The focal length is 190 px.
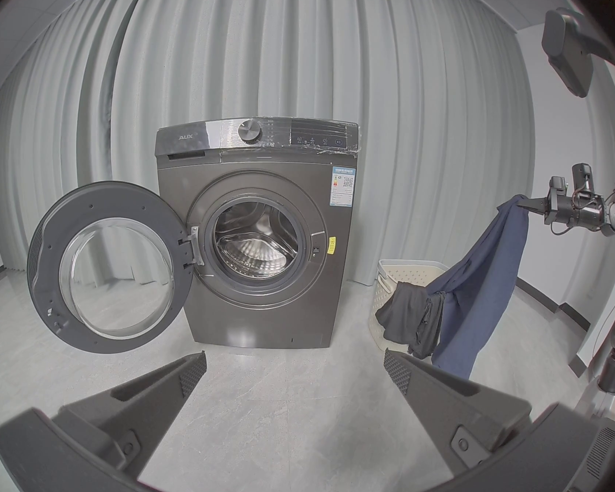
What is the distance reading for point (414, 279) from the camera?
0.894 m

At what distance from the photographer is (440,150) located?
3.386 feet

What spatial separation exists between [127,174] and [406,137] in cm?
170.9

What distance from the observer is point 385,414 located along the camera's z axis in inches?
18.92

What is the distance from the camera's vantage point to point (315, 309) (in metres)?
0.665

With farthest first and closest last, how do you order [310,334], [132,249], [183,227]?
[132,249]
[310,334]
[183,227]

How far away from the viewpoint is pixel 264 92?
852 mm

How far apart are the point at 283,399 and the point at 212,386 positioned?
10.29 inches

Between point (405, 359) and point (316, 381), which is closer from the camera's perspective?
point (405, 359)

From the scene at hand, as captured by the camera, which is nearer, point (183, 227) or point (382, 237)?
point (183, 227)

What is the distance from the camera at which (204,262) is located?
0.574 m

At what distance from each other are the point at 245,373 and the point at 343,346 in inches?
17.17

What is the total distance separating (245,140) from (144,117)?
0.924 meters

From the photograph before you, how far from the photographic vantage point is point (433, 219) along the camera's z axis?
1.215 metres

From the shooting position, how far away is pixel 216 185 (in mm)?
498

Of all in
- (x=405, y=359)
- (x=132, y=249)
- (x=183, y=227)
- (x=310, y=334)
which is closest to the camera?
(x=405, y=359)

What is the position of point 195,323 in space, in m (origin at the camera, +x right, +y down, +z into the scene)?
(-0.445, 0.306, 0.647)

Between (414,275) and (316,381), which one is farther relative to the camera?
(414,275)

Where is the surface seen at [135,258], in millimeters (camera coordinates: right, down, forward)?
(-1145, 65, 977)

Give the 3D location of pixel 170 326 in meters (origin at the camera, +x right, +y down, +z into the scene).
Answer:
(-0.674, 0.393, 0.750)

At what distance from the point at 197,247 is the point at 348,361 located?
2.383 feet

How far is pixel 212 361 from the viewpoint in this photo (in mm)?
628

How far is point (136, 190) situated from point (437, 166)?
1496mm
